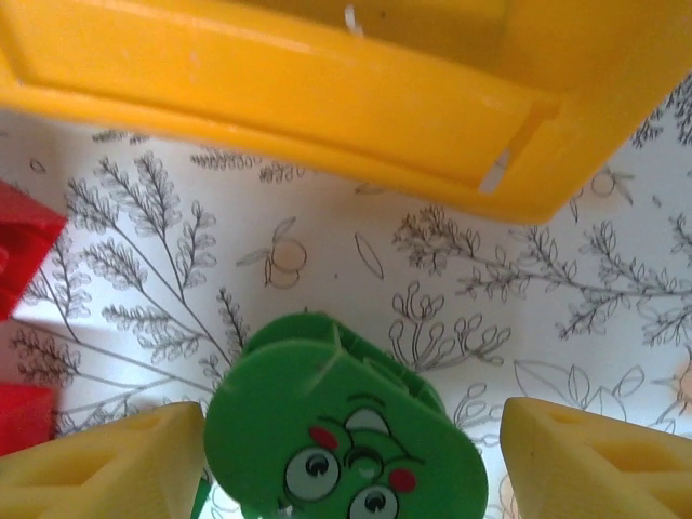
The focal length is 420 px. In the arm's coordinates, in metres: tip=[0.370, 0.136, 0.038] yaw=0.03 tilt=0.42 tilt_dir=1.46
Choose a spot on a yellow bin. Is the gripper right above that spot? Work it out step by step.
Yellow bin: pixel (269, 81)
Where the gripper would land: (354, 419)
Offset right in the picture ~ -0.015 m
Offset up in the picture ~ 0.066 m
Picture right, in the arm's axes = (cos(yaw), sin(yaw)) = (cos(0.03), sin(0.03)) = (1.000, 0.030)
Picture up, in the arm's axes = (-sin(yaw), cos(yaw)) = (-0.030, 1.000)
Move = offset right * picture right + offset up * picture up = -0.015 * (1.000, 0.030) + 0.066 * (-0.030, 1.000) = (-0.017, 0.066) m
New position = tip + move = (0.370, 0.136) + (-0.017, 0.066) = (0.353, 0.202) m
Length of the move = sqrt((-0.017)**2 + 0.066**2) = 0.068 m
Lined up (within 0.02 m)? 0.068 >= 0.02, so no
